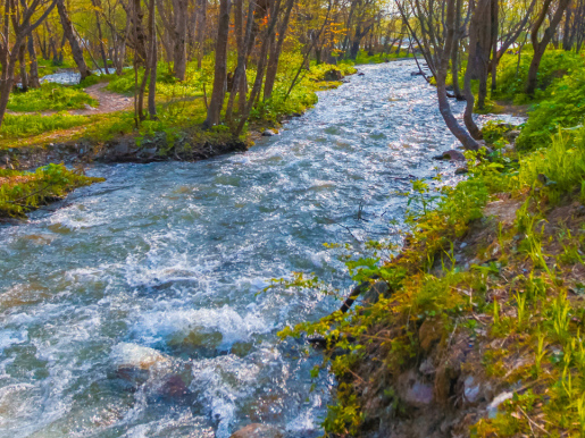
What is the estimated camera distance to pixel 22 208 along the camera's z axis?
28.2ft

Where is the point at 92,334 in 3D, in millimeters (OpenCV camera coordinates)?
(-1741, 969, 5275)

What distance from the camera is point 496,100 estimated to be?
58.5 feet

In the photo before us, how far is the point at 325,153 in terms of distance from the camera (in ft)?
38.2

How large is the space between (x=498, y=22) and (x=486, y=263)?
51.6ft

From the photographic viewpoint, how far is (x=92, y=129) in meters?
12.9

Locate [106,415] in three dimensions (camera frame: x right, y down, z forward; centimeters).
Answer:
(-129, 134, 427)

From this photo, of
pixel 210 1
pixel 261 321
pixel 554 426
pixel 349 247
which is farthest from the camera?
pixel 210 1

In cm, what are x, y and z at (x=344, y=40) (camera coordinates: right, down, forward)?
(548, -1846, 5426)

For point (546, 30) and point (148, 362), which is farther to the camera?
point (546, 30)

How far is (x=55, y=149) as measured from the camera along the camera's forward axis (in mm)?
11642

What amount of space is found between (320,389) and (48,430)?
1.87 meters

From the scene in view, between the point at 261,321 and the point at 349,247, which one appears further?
the point at 349,247

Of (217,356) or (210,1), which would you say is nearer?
(217,356)

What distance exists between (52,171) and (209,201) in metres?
3.00

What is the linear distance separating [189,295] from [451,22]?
18.1 feet

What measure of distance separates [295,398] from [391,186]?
17.6ft

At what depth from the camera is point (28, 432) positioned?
4141 mm

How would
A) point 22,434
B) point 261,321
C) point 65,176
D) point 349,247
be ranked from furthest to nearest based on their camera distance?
point 65,176, point 349,247, point 261,321, point 22,434

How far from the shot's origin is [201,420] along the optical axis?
4.15 m

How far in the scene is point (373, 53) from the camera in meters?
65.5

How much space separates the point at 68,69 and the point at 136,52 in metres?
27.5

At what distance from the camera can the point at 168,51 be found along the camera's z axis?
25690 millimetres
